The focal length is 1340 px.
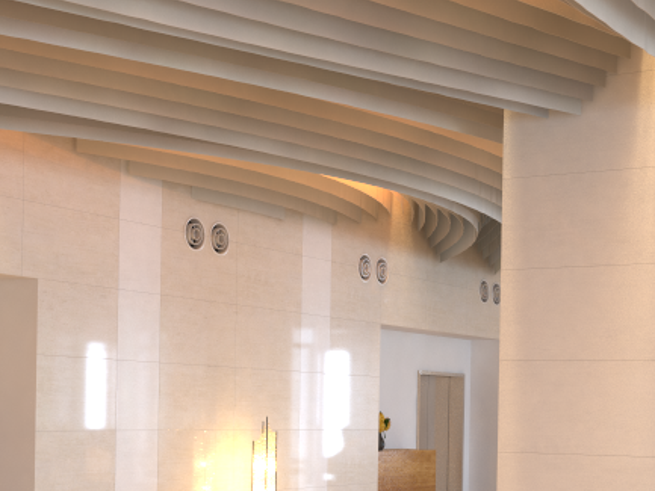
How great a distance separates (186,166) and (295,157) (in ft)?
7.60

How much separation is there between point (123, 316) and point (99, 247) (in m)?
0.69

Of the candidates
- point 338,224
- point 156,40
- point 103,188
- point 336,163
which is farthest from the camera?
point 338,224

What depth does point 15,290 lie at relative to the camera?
38.5 ft

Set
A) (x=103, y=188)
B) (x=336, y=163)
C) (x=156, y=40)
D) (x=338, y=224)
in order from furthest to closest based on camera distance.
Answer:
(x=338, y=224) > (x=103, y=188) > (x=336, y=163) > (x=156, y=40)

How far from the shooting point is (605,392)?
870cm

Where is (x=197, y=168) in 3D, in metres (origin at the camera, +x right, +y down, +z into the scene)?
(-1.22, -0.71, 12.94)

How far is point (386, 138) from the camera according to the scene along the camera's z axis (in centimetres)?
1122

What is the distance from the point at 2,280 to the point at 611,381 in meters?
5.67

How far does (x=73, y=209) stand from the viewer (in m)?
12.0

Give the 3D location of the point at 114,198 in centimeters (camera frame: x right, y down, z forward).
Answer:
(-194, -41, 1248)

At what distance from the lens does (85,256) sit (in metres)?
12.1

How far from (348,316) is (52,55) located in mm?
7435

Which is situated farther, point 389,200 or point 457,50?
point 389,200

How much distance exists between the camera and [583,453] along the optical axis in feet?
28.6

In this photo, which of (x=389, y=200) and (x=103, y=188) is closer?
(x=103, y=188)

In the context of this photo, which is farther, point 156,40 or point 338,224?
point 338,224

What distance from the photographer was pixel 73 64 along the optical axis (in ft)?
30.1

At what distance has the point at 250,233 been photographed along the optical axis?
14235mm

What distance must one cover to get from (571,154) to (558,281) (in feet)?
2.78

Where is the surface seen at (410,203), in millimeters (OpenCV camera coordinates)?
(965, -478, 15674)

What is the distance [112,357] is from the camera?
12318 mm

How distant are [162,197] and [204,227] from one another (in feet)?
2.28
